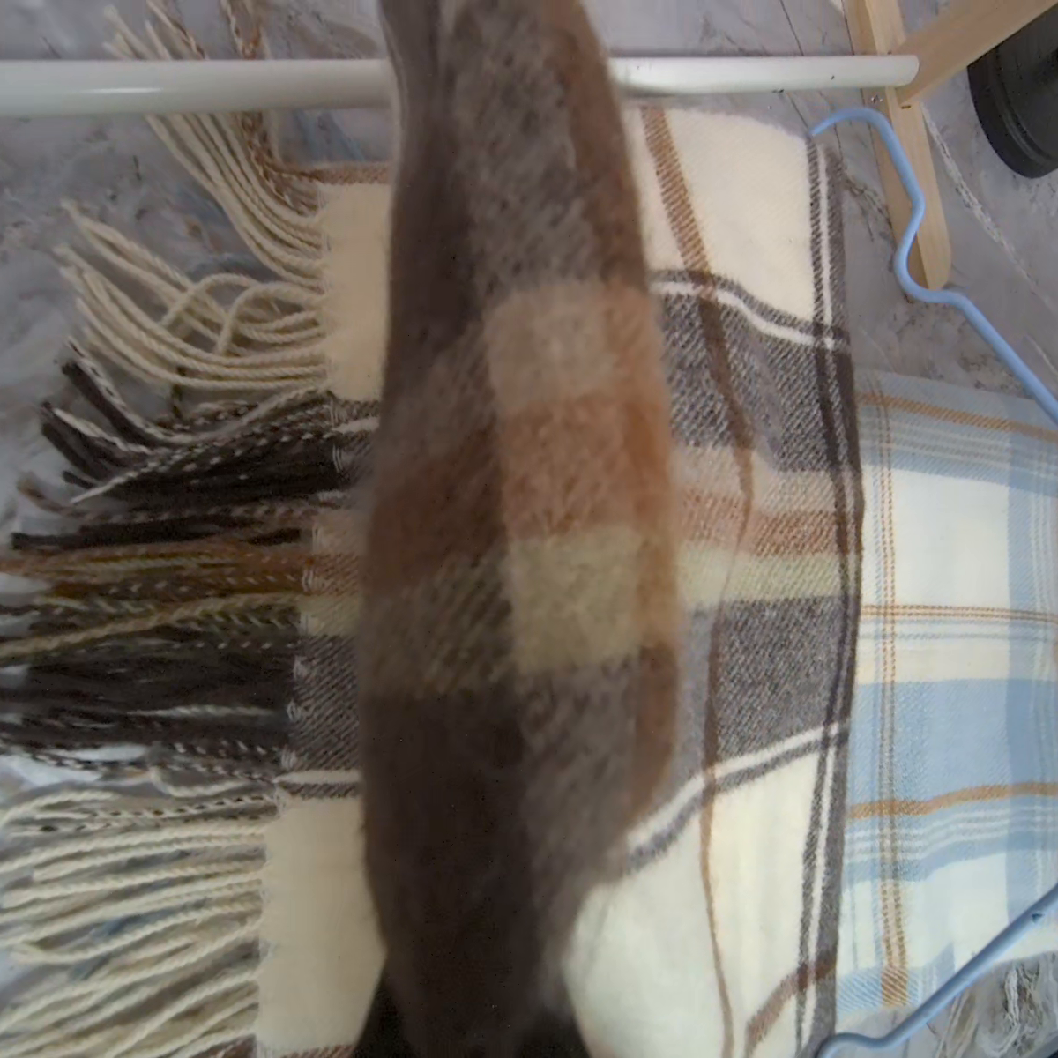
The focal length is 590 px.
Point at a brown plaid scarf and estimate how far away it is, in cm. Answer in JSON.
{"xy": [170, 670], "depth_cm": 18.9}
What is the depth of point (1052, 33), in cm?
37.8
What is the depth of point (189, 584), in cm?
19.0
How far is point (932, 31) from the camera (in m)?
0.312
